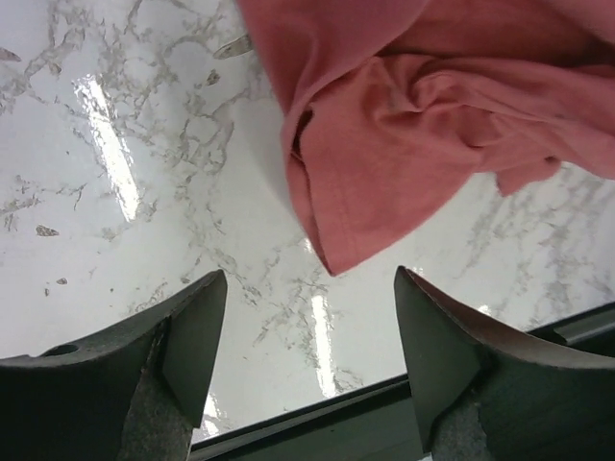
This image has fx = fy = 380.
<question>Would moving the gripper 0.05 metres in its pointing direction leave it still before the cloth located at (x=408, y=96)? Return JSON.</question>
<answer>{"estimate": true}</answer>
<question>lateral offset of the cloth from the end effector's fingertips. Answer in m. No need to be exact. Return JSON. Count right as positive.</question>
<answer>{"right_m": 0.05}</answer>
